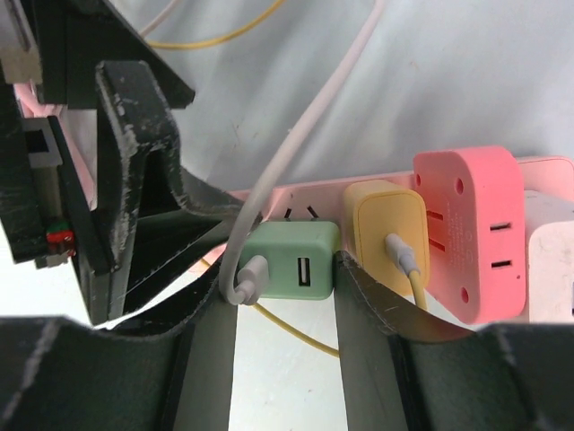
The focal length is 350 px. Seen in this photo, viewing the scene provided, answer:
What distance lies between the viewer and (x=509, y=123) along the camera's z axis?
0.604 feet

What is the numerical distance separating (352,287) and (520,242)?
70mm

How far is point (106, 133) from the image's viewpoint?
0.075 m

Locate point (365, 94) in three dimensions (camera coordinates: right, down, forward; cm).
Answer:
(4.4, -6.7, 19.7)

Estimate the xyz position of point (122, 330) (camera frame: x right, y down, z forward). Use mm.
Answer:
(-32, 23, 68)

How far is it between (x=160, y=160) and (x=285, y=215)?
0.116 metres

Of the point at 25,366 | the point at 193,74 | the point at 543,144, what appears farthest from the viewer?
the point at 193,74

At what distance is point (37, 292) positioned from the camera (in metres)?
0.263

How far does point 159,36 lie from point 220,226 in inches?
5.52

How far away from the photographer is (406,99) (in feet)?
0.634

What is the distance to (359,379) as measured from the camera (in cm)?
8.0

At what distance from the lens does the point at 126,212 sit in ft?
0.274

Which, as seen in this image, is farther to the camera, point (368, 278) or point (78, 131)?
point (78, 131)

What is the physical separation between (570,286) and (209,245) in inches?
5.65

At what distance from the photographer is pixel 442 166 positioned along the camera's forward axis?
0.473ft

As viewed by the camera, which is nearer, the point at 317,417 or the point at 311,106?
the point at 311,106

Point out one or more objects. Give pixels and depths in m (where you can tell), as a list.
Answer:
- white cable (314, 118)
- pink strip (309, 202): 0.187 m
- green plug (305, 245): 0.138 m
- pink plug (466, 233): 0.132 m
- yellow plug (387, 237): 0.144 m

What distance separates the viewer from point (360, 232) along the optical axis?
0.146 meters
